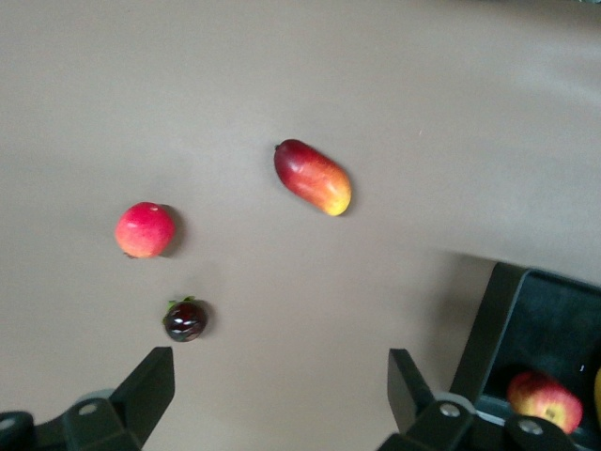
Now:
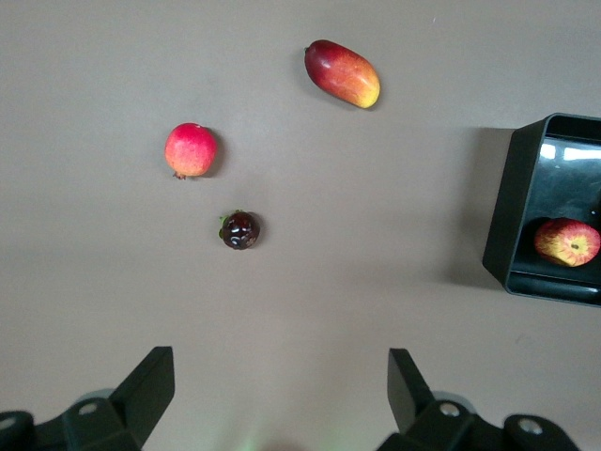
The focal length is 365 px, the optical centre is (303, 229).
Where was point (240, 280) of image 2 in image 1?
[182, 369]
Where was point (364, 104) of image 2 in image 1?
[331, 212]
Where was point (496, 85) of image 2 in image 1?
[481, 211]
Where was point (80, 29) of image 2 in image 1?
[62, 91]
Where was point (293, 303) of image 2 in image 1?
[233, 405]
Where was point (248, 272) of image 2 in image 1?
[191, 362]
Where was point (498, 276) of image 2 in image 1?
hidden
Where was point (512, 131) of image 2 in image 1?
[494, 262]
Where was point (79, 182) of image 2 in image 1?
[36, 240]
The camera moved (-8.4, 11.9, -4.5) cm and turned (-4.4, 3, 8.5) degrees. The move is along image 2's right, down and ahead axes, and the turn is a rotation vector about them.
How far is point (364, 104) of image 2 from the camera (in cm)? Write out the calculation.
Match in image 1: (331, 212)
Lens distortion: small
Corrected for the turn = (331, 212) rotated by (4.4, -3, -8.5) degrees = (307, 181)
Shift in y = 181 - 104 = 77 px
Pixels from centre = 181 - 229 = -48 px
Depth = (focal length · move down - pixels from centre · move ahead) / shift = (365 · 11.9 - (-48) · (-4.5)) / 77 = (4343.5 - 216) / 77 = 4127.5 / 77 = 53.6 cm
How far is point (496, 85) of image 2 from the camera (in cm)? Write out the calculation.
Match in image 1: (481, 211)
Lens distortion: small
Corrected for the turn = (481, 211) rotated by (4.4, -3, -8.5) degrees = (453, 159)
Shift in y = 159 - 85 = 74 px
Pixels from centre = 159 - 229 = -70 px
Depth = (focal length · move down - pixels from centre · move ahead) / shift = (365 · 11.9 - (-70) · (-4.5)) / 74 = (4343.5 - 315) / 74 = 4028.5 / 74 = 54.4 cm
